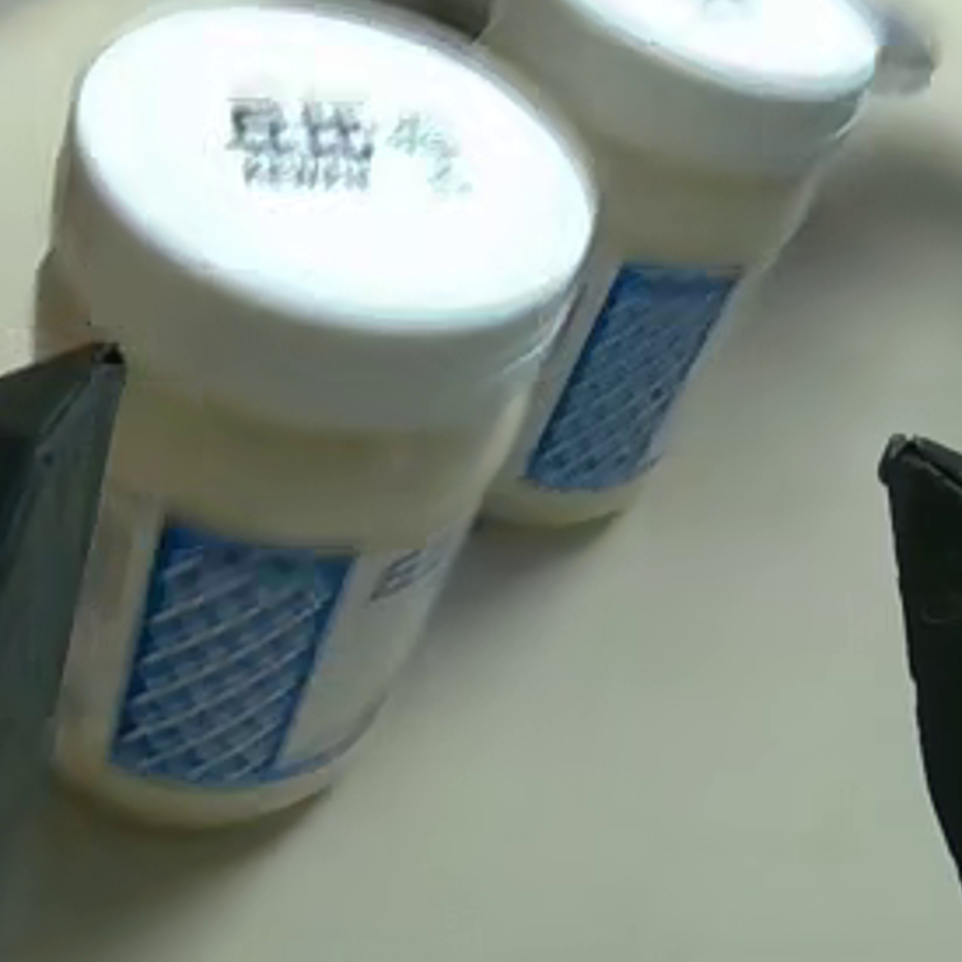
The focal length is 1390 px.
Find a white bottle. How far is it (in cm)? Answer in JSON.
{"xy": [323, 229], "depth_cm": 14.2}
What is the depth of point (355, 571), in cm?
15.6
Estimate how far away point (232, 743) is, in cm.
17.0
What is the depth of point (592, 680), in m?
0.217
